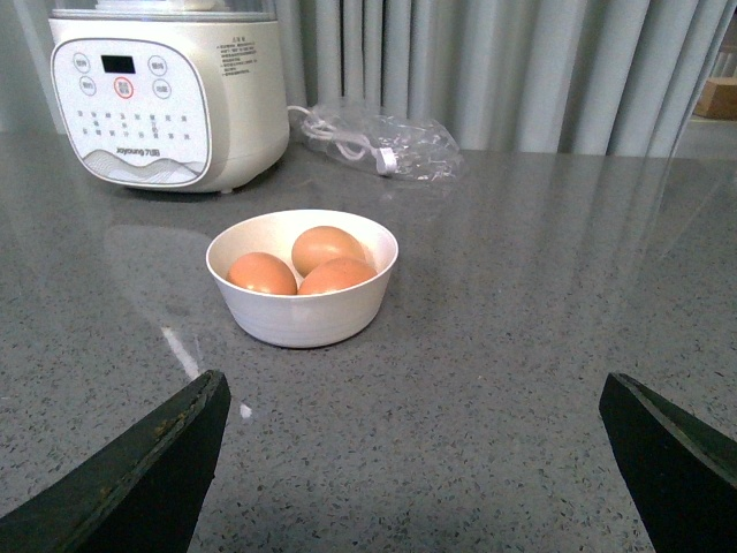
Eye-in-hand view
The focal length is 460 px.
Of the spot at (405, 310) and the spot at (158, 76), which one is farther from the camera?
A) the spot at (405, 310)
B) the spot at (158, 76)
B
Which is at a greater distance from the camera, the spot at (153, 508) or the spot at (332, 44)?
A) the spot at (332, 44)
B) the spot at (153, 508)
A
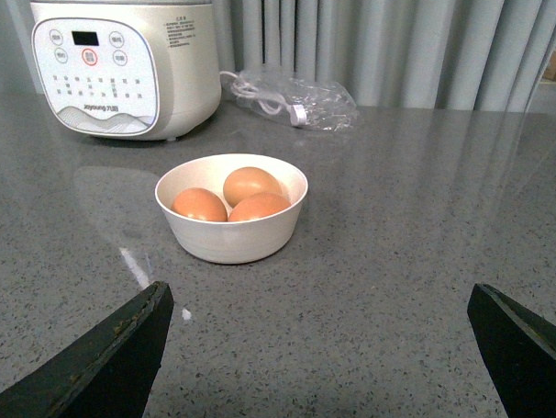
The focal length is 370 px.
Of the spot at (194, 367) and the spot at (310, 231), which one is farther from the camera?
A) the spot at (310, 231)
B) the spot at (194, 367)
A
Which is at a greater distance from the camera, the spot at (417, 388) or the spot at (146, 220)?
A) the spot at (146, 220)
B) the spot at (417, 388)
A
